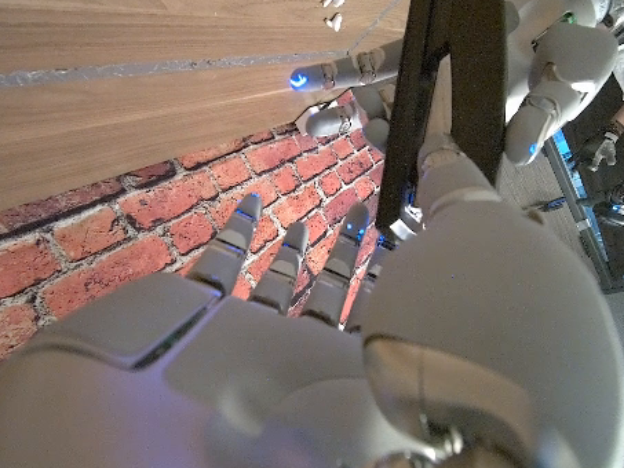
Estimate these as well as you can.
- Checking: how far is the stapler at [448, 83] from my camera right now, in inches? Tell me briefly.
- The distance from the camera to the stapler at [448, 83] is 5.5 in.
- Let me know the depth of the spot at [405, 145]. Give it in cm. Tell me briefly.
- From the lens, the spot at [405, 145] is about 14.7 cm away.
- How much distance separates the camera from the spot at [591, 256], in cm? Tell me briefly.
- From the viewpoint of this photo, the spot at [591, 256] is 154.5 cm away.
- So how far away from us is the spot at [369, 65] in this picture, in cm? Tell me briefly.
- The distance from the camera to the spot at [369, 65] is 22.7 cm.
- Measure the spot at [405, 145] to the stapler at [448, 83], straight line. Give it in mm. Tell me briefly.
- The stapler at [448, 83] lies at a distance from the spot at [405, 145] of about 32 mm.
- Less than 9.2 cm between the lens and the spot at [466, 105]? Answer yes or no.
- No.
